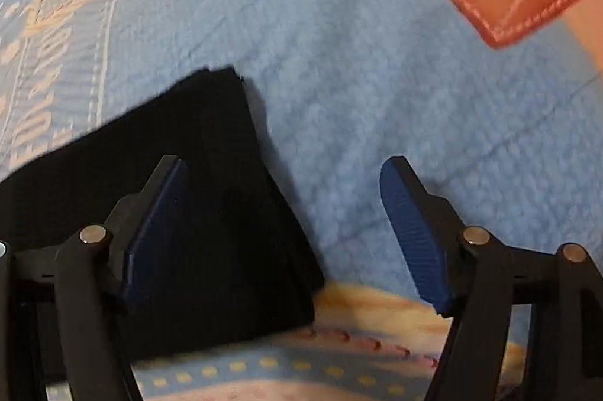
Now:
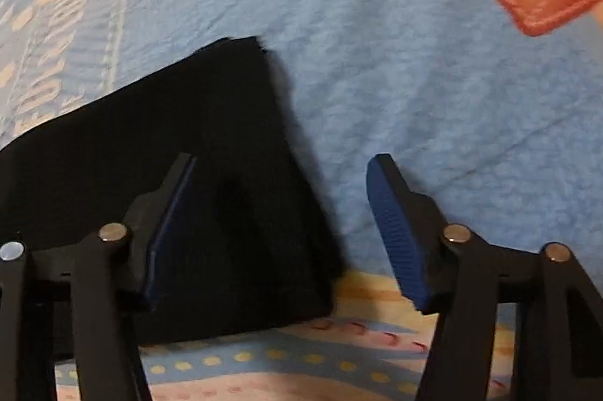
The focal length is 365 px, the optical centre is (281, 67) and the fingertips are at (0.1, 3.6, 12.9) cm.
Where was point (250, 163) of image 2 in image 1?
[231, 189]
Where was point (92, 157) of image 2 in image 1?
[85, 189]
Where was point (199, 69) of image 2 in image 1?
[181, 99]
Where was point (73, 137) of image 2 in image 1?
[67, 167]
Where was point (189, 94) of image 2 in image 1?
[172, 125]
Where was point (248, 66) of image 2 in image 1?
[227, 95]
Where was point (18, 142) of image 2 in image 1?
[15, 175]
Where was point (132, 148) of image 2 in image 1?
[122, 178]
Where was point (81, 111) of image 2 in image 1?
[73, 144]
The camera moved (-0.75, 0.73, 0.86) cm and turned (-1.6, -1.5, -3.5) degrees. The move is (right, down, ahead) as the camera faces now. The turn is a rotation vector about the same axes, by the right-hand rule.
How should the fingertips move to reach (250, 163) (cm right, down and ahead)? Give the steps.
Match in image 1: (231, 189)
Lens distortion: too large to triangulate
Depth ≈ 13.3 cm
Right of the camera = (x - centre x) * depth / focal length = (250 - 281) * 13.3 / 365 = -1.1 cm
Down from the camera = (y - centre y) * depth / focal length = (163 - 67) * 13.3 / 365 = 3.5 cm
From the fingertips = (right, down, depth) - fingertips = (-1.1, 3.5, 13.3) - (0.1, 3.6, 12.9) = (-1.2, -0.1, 0.4) cm
Between the fingers? yes
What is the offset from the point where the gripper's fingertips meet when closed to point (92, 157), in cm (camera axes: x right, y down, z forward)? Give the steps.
Match in image 1: (85, 189)
Lens distortion: too large to triangulate
Depth ≈ 15.6 cm
Right of the camera ≈ -9.2 cm
Down from the camera ≈ 4.4 cm
From the fingertips = (right, down, depth) - fingertips = (-9.2, 4.4, 15.6) - (0.1, 3.6, 12.9) = (-9.3, 0.8, 2.7) cm
Between the fingers? no
